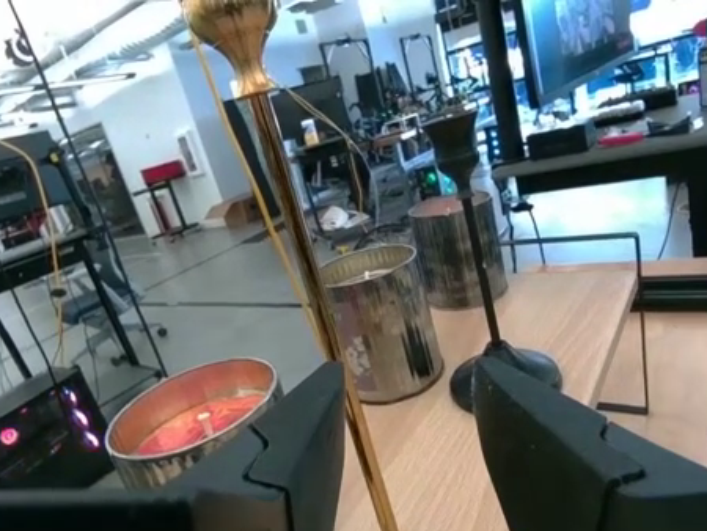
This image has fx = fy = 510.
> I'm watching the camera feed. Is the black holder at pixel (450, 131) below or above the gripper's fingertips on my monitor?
above
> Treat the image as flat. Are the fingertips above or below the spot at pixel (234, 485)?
above
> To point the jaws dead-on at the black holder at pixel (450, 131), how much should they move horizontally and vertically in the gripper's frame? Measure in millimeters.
right by 38 millimeters, then up by 42 millimeters
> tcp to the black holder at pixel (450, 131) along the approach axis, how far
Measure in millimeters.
approx. 185 millimeters
